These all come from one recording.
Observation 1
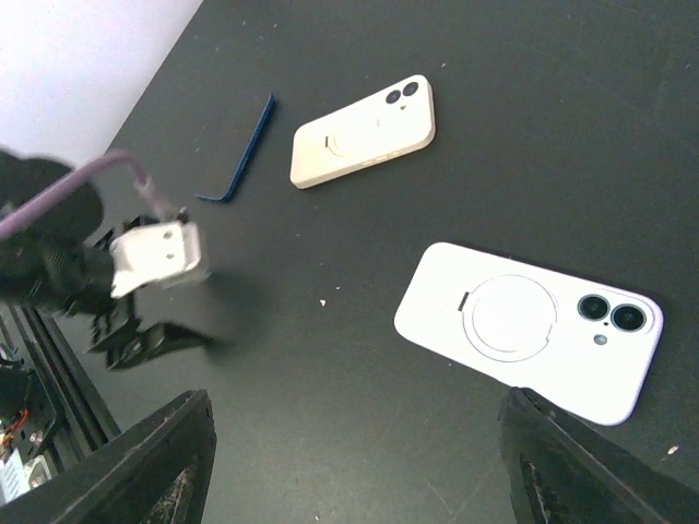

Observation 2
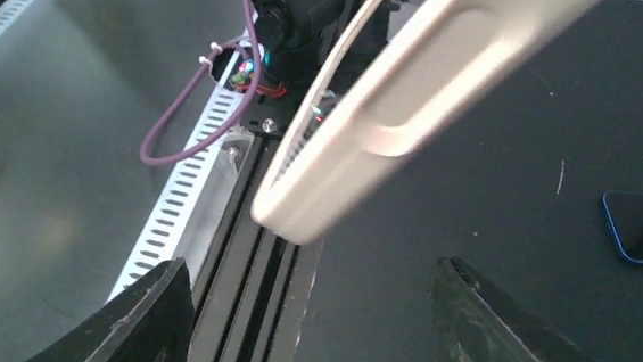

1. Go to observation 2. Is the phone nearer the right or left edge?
right
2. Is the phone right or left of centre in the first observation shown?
right
